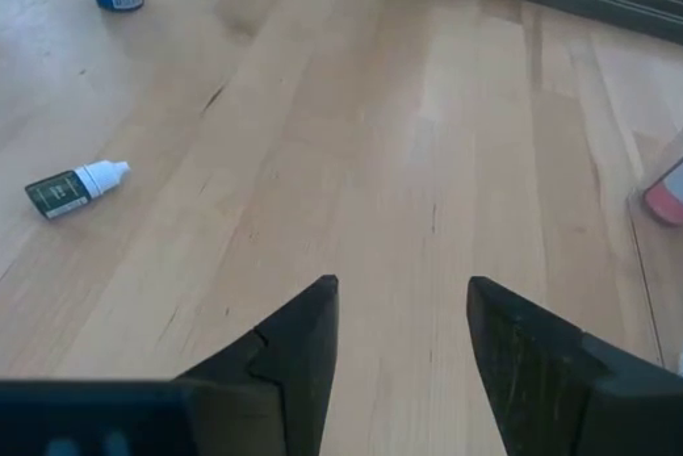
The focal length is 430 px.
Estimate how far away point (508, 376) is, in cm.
8.4
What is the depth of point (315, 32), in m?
0.357
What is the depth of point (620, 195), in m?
0.312
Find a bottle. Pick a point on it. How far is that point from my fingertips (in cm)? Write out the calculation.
Where the fingertips would meet: pixel (402, 308), depth ≈ 10.9 cm
Bottle: pixel (72, 188), depth ≈ 21.6 cm
Forward = object depth - fingertip depth = 21.6 - 10.9 = 10.7 cm
Right of the fingertips ≈ -15.9 cm
Down from the fingertips ≈ -4.3 cm
Straight-line distance = sqrt(forward^2 + right^2 + down^2) = sqrt(10.7^2 + (-15.9)^2 + (-4.3)^2) = 19.6 cm
